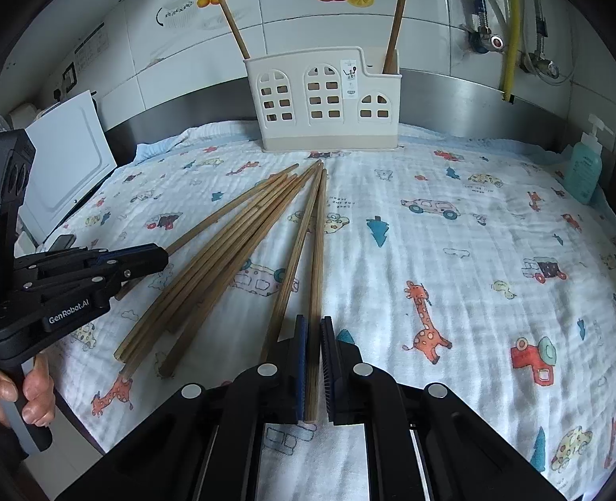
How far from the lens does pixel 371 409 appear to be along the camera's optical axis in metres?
0.058

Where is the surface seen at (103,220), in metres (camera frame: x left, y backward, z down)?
(0.311, -0.272, -0.050)

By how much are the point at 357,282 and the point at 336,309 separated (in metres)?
0.024

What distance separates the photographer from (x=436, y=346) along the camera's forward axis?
0.114m

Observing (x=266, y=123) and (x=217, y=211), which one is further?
(x=266, y=123)

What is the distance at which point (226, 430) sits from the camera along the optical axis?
0.048 metres

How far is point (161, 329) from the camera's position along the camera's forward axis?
136 mm

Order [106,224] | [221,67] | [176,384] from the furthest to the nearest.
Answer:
[221,67]
[106,224]
[176,384]

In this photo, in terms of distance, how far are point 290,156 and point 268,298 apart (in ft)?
0.708

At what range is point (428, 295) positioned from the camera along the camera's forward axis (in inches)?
5.41

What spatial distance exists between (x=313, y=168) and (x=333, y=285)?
0.159 meters

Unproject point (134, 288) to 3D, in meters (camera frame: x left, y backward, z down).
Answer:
(0.149, -0.169, 0.031)

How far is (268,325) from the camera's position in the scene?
0.136 meters

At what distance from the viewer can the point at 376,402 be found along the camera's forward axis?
60 mm

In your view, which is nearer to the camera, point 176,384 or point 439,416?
point 439,416

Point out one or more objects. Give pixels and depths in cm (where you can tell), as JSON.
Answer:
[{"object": "cloth", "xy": [450, 270], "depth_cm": 14.9}, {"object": "holder", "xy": [323, 99], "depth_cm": 25.8}, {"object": "white board", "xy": [65, 163]}]

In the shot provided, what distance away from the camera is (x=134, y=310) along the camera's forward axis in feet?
0.500

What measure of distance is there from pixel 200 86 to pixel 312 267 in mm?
481
